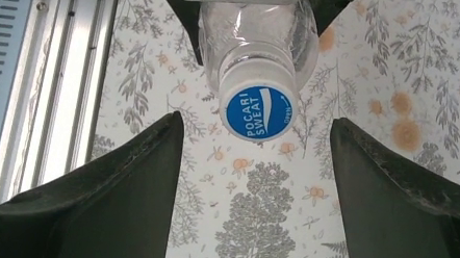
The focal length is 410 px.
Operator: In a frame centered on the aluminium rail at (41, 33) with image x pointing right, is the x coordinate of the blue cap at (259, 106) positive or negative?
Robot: positive
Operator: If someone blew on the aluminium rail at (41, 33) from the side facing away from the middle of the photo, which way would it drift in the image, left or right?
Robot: right
